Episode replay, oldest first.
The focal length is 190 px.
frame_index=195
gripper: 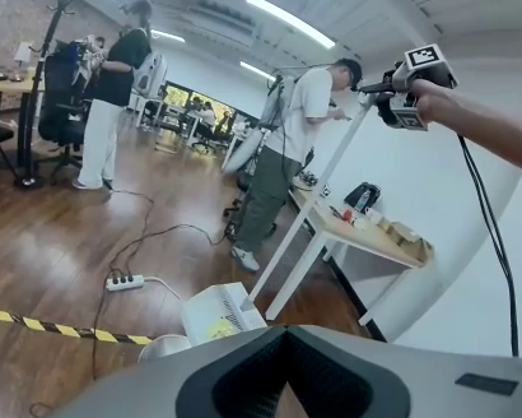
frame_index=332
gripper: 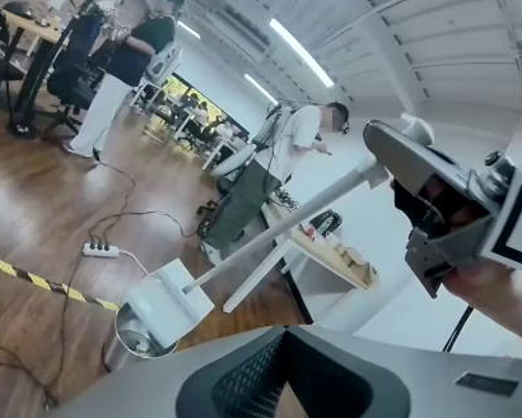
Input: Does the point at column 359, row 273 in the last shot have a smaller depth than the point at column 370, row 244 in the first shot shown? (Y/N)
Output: N.
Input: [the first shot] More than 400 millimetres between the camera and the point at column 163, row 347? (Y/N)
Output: Y.
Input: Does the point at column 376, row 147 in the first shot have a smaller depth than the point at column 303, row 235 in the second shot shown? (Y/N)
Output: N.
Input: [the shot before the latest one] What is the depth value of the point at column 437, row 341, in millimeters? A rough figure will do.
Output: 657 millimetres.
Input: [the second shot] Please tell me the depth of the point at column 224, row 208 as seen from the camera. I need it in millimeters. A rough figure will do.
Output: 1643 millimetres.
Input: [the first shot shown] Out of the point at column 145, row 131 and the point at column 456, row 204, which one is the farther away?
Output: The point at column 145, row 131.
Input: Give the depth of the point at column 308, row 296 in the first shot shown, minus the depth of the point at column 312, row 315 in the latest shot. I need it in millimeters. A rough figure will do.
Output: -252 millimetres.
